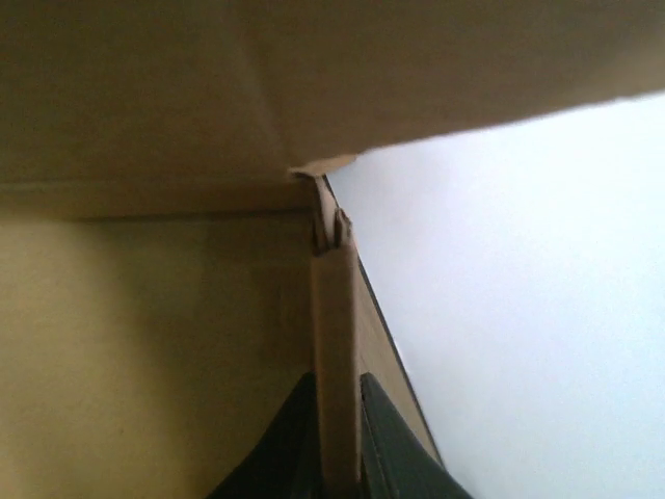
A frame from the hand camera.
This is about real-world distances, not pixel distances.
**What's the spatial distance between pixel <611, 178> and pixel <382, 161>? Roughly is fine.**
0.23 metres.

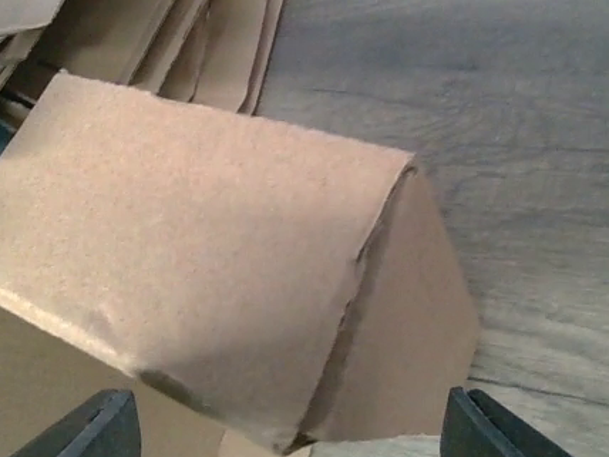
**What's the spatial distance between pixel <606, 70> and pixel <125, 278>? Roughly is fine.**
0.26 metres.

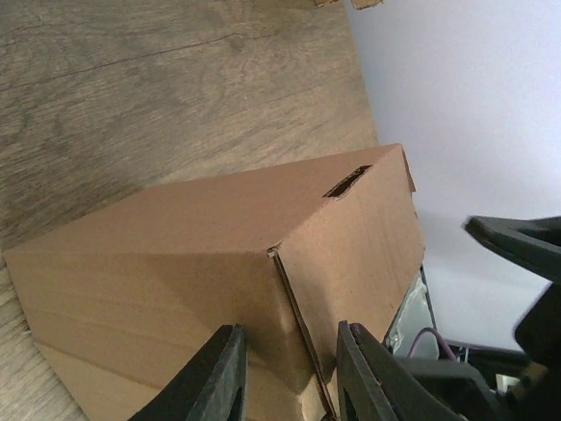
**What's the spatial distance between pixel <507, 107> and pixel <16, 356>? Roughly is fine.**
0.60 metres.

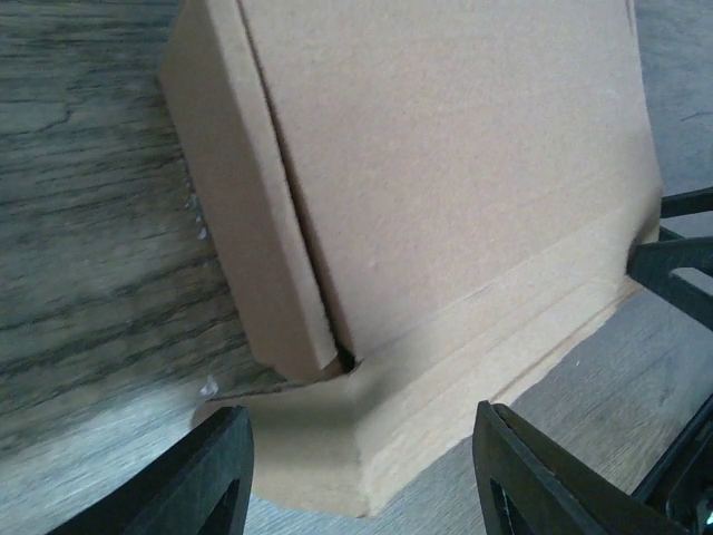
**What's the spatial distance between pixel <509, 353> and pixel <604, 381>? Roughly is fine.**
0.19 metres.

